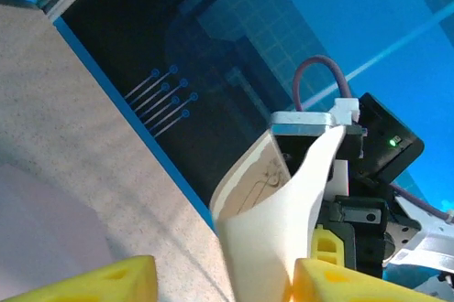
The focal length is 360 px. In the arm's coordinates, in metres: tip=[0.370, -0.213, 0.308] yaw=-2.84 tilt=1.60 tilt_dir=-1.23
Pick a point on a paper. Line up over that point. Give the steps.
Paper: pixel (265, 265)
Going straight down, the gripper lands at: (224, 276)
Gap right in the image: about 0.002 m
Gap up in the image: about -0.003 m
Image right, in the arm's axes = (cos(yaw), sin(yaw)) = (cos(-2.84), sin(-2.84)) = (-0.955, -0.297)
Image up, in the arm's axes = (-sin(yaw), cos(yaw)) = (0.297, -0.955)
Move = gap right * image right + gap up * image up = 0.002 * (-0.955, -0.297) + (-0.003) * (0.297, -0.955) = (-0.003, 0.002) m
Target = tip + move = (0.370, -0.213) + (-0.003, 0.002) = (0.367, -0.211) m
Length of the move = sqrt((-0.003)^2 + 0.002^2) = 0.004 m
Lined up already (within 0.02 m)? 0.004 < 0.02, so yes
